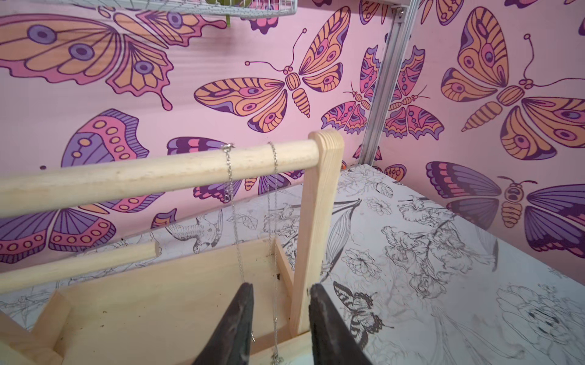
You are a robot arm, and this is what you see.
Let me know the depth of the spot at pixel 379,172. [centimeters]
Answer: 62.3
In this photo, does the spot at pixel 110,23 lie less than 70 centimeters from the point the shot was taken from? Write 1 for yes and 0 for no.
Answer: 1
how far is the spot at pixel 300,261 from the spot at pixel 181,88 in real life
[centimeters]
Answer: 33.1
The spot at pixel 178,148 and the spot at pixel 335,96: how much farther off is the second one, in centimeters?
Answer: 14.1
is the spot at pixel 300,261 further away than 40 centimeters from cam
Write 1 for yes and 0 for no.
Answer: 0
